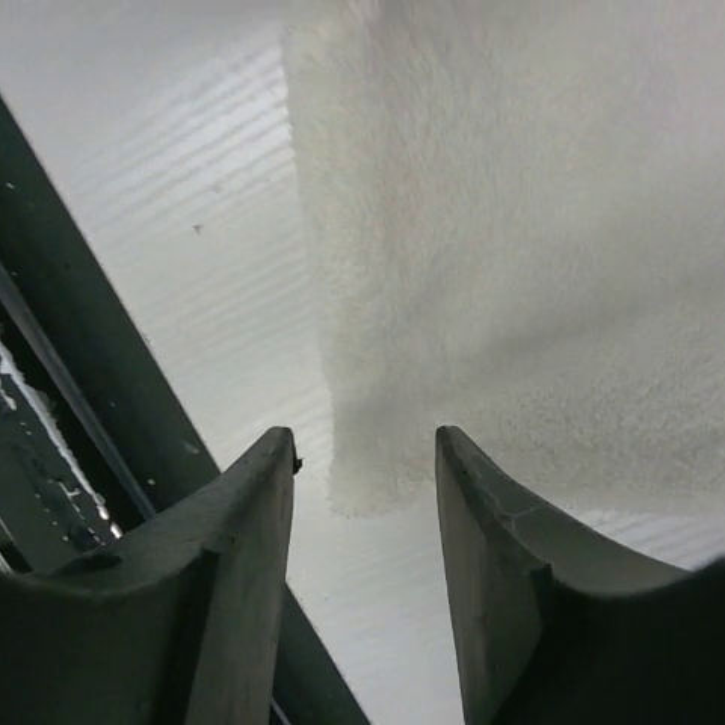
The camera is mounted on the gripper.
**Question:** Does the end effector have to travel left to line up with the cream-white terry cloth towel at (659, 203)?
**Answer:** no

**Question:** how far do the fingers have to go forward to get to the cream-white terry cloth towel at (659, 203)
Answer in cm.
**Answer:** Still 5 centimeters.

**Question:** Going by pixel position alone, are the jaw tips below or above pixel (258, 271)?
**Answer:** The jaw tips appear below pixel (258, 271) in the image.

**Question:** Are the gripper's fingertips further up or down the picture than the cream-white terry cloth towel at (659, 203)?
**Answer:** The gripper's fingertips are further down in the picture.

